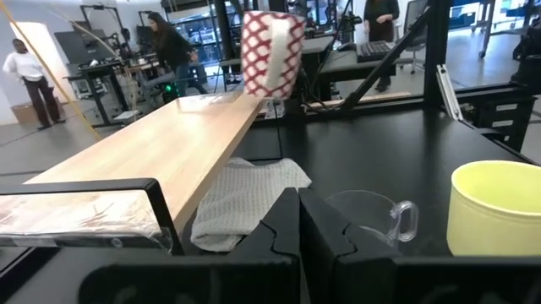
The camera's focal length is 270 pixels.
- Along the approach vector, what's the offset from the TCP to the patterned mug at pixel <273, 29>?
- 270 mm
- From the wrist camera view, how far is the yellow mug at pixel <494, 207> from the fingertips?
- 195 mm
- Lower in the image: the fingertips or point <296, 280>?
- point <296, 280>
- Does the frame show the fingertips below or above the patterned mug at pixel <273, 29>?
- below
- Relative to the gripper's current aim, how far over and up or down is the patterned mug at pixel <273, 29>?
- 10 mm left, then 85 mm up
